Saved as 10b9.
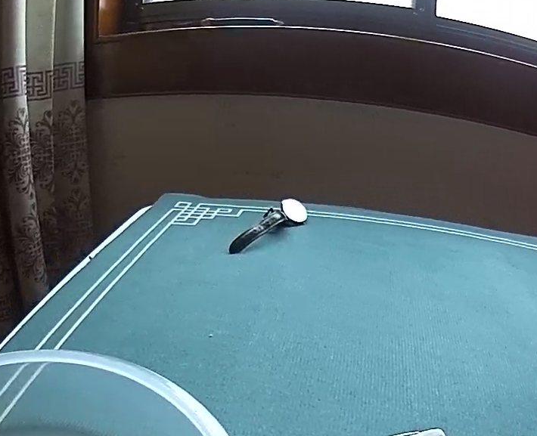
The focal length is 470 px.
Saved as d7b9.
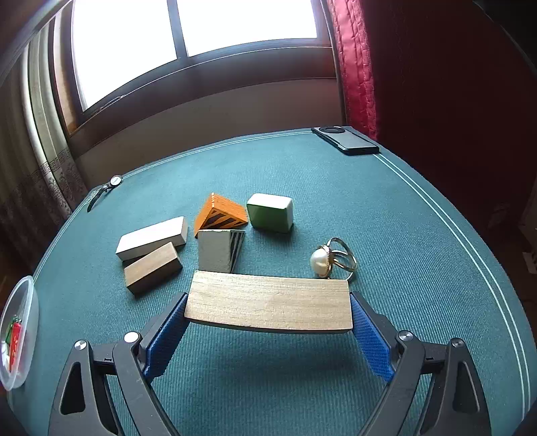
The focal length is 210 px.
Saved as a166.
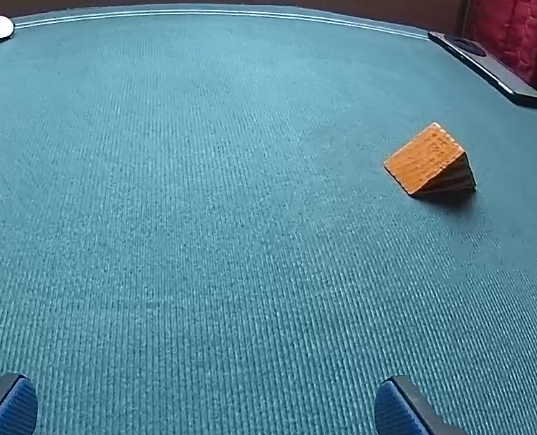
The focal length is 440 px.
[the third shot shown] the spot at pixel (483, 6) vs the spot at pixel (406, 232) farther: The spot at pixel (483, 6).
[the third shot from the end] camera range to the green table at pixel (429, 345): 30 centimetres.
